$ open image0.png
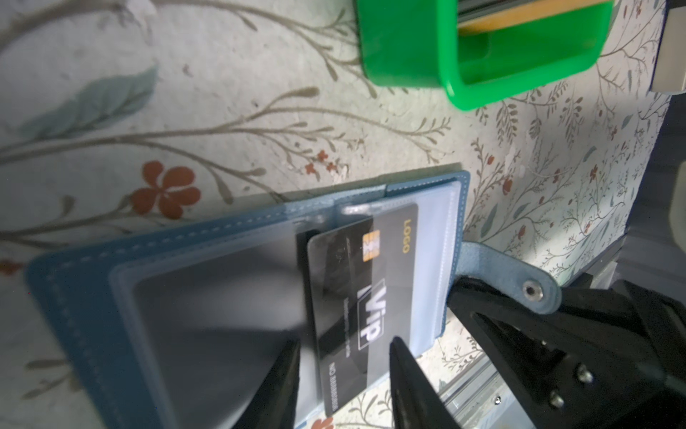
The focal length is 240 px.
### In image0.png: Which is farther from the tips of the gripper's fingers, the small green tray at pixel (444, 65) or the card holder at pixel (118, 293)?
the small green tray

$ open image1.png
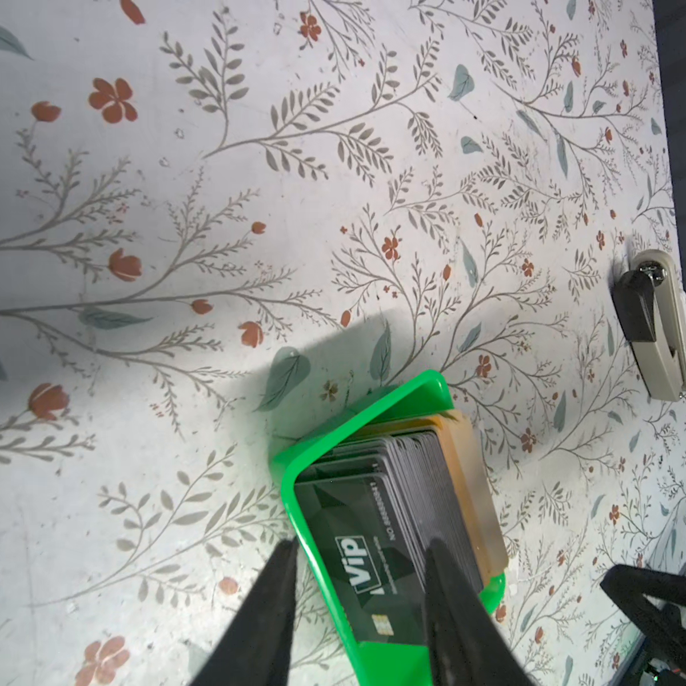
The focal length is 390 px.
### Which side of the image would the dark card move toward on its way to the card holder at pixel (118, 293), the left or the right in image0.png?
left

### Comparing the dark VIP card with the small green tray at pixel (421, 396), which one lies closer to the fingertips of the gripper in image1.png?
the dark VIP card

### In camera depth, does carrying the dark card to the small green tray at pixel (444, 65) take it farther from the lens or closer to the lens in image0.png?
closer

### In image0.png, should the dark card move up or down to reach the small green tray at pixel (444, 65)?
up

